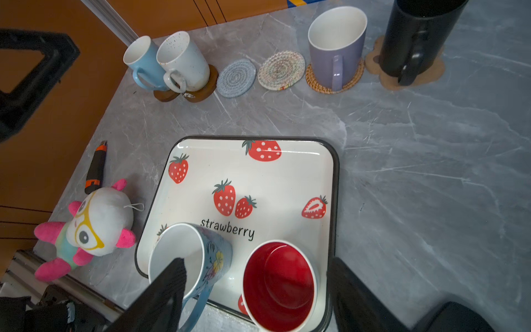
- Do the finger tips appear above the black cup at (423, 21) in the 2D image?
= nope
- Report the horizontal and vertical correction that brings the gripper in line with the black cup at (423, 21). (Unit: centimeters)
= 21.3 to the right, then 12.9 up
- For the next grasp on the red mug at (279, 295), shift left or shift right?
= right
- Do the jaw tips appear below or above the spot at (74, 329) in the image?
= above
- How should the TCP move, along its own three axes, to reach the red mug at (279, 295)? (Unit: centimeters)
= 3.0 to the right, then 18.7 down, then 9.1 forward
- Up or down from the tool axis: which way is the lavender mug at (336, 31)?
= up
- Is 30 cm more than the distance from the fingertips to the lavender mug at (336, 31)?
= nope
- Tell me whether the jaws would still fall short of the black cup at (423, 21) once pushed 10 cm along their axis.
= yep
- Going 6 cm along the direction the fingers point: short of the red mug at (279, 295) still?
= yep
